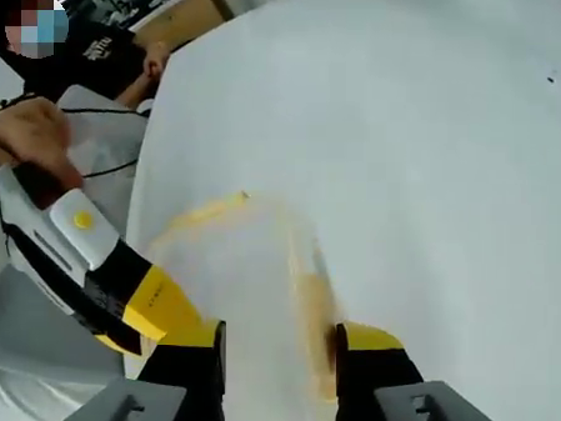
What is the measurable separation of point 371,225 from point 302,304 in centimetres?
7.9

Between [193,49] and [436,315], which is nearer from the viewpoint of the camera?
[436,315]

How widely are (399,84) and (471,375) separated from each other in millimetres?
282

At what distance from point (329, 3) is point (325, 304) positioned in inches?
20.65

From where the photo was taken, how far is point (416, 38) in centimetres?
27.1

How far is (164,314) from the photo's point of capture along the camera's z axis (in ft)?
0.319

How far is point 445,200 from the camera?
18.0 centimetres

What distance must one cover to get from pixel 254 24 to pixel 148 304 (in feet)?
1.812

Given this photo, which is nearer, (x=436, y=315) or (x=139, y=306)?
(x=139, y=306)

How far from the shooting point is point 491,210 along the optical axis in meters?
0.161

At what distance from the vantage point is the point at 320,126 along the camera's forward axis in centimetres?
25.6

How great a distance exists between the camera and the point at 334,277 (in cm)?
19.0

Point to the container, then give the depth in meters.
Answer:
[243, 331], 0.195 meters

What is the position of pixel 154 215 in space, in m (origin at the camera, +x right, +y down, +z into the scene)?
(-0.152, 0.006, 0.293)

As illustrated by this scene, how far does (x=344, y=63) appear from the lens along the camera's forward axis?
291 mm

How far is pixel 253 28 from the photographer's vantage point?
17.30 inches

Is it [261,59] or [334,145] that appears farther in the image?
[261,59]

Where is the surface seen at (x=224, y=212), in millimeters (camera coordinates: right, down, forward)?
(-55, 2, 253)
